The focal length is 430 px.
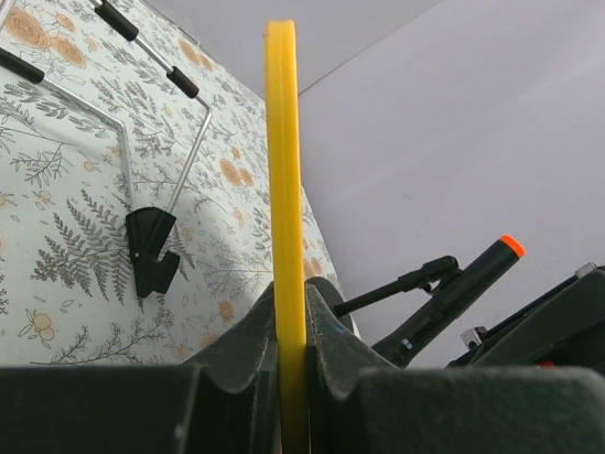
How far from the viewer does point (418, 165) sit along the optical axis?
0.750 m

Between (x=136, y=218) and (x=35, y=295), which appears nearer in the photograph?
(x=35, y=295)

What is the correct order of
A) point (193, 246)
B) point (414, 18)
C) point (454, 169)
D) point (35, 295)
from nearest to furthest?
point (35, 295) → point (193, 246) → point (454, 169) → point (414, 18)

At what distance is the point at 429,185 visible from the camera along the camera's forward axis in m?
0.735

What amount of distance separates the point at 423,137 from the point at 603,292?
1.909ft

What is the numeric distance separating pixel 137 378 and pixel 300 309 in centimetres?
6.1

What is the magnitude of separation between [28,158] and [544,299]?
13.36 inches

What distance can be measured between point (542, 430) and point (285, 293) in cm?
6.4

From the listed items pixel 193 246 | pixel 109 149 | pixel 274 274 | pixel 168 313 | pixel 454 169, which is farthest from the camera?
pixel 454 169

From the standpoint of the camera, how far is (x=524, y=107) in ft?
2.252

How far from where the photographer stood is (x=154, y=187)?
1.313ft

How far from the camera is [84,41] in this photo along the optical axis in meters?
0.411

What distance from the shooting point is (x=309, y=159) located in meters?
0.857

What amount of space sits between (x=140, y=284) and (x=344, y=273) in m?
0.500

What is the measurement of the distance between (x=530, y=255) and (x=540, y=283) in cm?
4.4

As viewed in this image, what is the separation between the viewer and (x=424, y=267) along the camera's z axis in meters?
0.543

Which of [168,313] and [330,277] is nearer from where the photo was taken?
[168,313]

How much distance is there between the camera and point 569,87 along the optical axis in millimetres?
660

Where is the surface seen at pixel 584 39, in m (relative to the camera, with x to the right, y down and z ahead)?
(0.428, -0.285, 0.663)

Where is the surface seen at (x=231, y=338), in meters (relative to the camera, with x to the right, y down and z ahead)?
(-0.016, 0.025, 0.095)

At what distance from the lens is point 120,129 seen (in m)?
0.394

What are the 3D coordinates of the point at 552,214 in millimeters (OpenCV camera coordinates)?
(370, -19, 639)

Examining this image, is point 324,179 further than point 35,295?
Yes
